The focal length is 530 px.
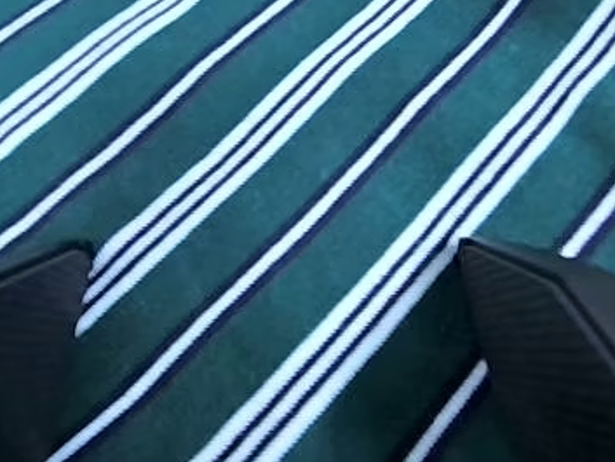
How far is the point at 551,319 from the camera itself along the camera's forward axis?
0.242ft

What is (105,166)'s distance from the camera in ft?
0.352

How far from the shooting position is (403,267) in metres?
0.104

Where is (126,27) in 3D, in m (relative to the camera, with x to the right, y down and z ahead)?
(-0.043, -0.049, 0.122)

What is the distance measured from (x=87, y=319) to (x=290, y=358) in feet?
0.126

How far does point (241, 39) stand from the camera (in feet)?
0.401

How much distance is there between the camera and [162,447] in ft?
0.281

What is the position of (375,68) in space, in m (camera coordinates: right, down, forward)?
(0.015, -0.036, 0.121)

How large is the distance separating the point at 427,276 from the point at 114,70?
0.082 m

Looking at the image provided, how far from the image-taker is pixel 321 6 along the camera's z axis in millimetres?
128

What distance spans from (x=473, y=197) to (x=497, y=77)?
0.029 meters

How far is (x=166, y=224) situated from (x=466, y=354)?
0.199 ft

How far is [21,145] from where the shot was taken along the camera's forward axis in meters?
0.108

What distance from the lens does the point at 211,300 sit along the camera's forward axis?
9.7 cm

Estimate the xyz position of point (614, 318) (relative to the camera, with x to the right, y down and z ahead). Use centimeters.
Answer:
(3.6, 1.0, 6.9)

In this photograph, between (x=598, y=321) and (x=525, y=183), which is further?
(x=525, y=183)

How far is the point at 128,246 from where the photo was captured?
101mm

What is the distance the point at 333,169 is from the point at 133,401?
6.0 cm

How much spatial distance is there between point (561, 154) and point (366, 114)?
0.128 ft
